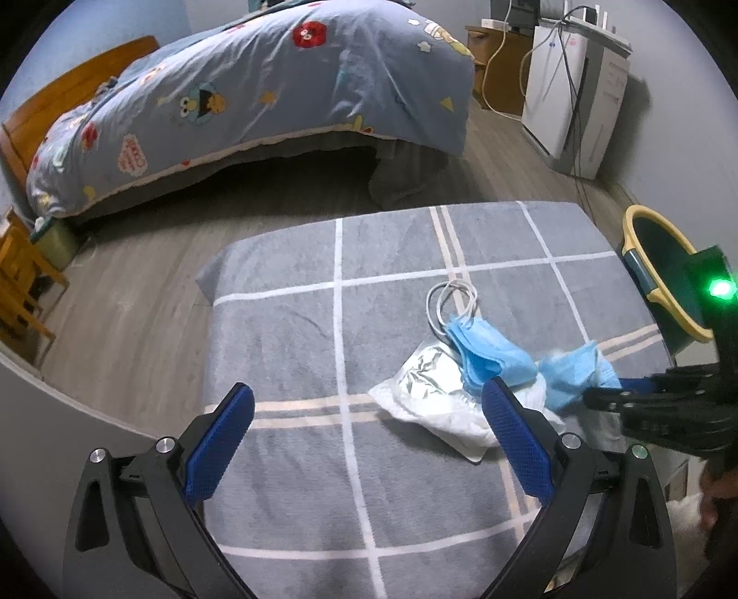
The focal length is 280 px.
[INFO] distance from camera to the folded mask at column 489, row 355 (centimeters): 19
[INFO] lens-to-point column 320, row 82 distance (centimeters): 46
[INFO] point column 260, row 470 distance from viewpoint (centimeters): 18
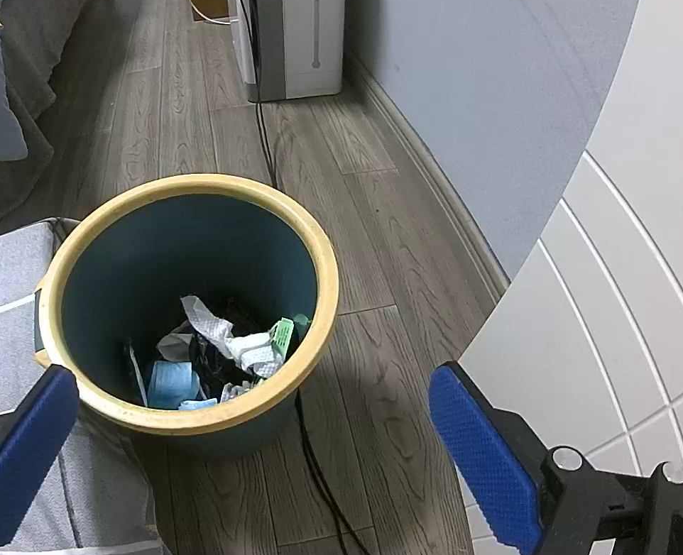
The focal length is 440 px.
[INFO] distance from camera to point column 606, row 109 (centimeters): 23
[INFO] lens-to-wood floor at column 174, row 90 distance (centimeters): 99
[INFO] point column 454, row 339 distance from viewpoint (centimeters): 64
